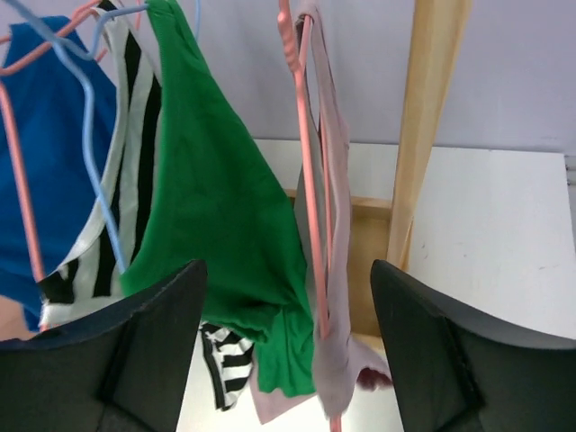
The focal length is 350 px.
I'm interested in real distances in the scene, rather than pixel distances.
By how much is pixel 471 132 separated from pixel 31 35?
0.64m

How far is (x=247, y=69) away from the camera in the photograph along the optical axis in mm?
589

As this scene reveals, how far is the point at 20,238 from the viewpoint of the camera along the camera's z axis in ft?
1.17

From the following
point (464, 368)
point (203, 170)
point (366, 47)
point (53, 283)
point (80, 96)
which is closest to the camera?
point (464, 368)

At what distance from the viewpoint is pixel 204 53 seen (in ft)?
1.87

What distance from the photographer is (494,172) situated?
0.63 m

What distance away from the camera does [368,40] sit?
49.1 centimetres

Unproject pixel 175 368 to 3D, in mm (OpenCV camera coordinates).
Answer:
(-37, 47, 110)

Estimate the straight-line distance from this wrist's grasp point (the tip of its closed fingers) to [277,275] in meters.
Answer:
0.34

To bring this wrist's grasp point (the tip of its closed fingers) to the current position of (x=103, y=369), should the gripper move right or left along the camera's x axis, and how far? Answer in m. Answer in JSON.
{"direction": "left", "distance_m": 0.035}

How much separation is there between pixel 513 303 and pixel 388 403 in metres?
0.24

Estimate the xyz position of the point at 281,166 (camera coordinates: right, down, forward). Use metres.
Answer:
(-0.021, -0.111, 0.729)

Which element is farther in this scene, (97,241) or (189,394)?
(189,394)

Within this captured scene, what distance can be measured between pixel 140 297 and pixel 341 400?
0.428ft

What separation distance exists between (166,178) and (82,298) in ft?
0.39

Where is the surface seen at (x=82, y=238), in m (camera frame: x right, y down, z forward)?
(-0.168, 0.015, 0.281)

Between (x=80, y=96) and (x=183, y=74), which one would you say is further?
(x=80, y=96)

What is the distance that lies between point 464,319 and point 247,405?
21.67 inches

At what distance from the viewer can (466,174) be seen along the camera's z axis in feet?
2.09

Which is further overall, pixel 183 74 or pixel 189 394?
pixel 189 394

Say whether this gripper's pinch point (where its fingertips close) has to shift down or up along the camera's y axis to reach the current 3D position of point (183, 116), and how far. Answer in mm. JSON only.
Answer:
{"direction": "up", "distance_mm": 102}

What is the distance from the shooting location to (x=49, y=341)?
6.7cm

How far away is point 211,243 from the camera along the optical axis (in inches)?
13.37

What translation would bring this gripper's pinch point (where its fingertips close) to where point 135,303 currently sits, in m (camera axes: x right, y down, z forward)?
(-0.040, 0.003, -0.055)

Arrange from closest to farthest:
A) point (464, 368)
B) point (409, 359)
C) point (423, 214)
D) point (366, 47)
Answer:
point (464, 368) → point (409, 359) → point (366, 47) → point (423, 214)

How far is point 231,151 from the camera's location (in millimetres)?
357
